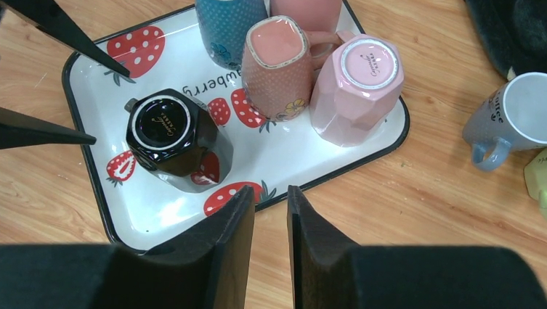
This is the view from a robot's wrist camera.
- Range to the spot at (223, 177)?
- About 0.345 meters.
- Range to the spot at (338, 272)?
- About 0.040 meters.
- Range to the spot at (449, 5)?
- About 0.399 meters.
- Range to the spot at (152, 283)?
- About 0.045 meters.
- Range to the spot at (499, 122)?
- About 0.282 meters.
- Range to the spot at (177, 191)?
- About 0.350 meters.
